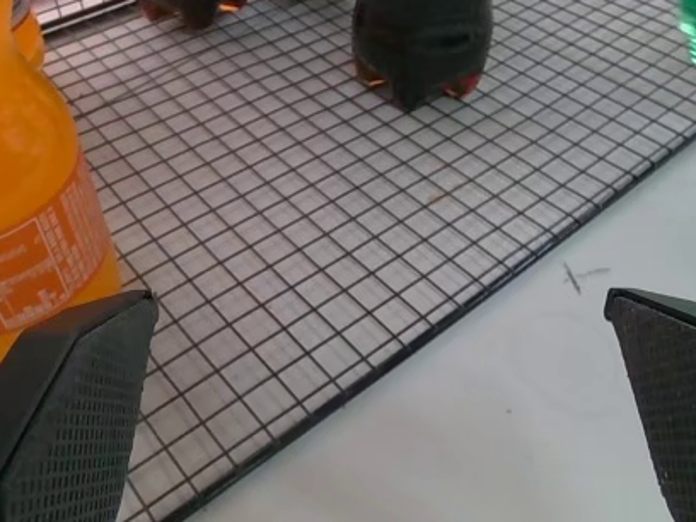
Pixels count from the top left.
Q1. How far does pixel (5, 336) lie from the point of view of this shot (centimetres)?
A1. 18.1 cm

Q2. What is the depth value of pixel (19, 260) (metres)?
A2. 0.167 m

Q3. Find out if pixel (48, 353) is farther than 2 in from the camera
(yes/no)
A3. yes

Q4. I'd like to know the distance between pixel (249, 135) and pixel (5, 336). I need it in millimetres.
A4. 138 mm

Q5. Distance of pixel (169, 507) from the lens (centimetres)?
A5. 17.7 cm

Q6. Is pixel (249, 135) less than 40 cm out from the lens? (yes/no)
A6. yes

